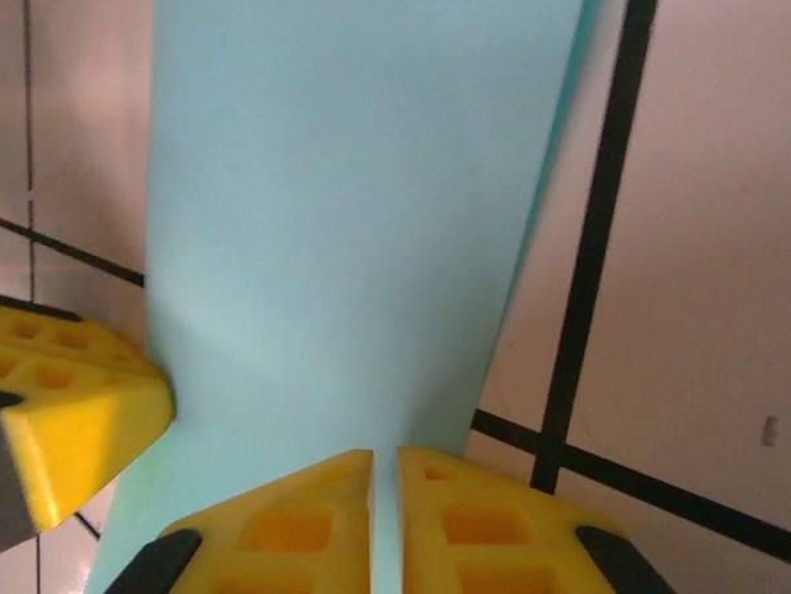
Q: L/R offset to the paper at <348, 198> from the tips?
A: 0.3 in to the left
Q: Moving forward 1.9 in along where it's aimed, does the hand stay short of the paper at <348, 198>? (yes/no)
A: No
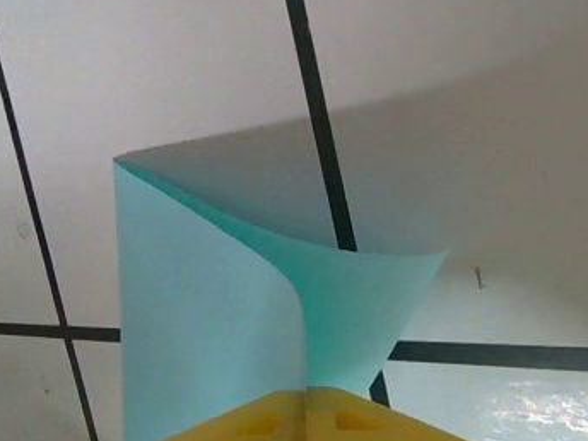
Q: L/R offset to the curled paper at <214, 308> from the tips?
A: 0.7 in to the left
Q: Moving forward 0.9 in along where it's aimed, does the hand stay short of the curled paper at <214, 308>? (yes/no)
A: Yes
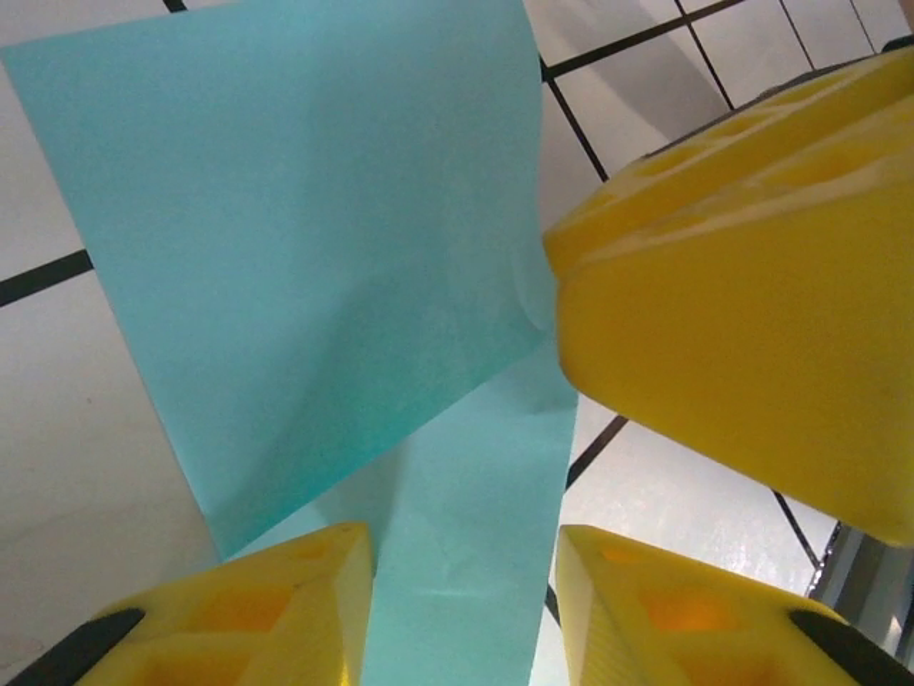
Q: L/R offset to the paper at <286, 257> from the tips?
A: 1.5 in to the left
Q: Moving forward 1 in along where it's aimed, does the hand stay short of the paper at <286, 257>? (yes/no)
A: Yes
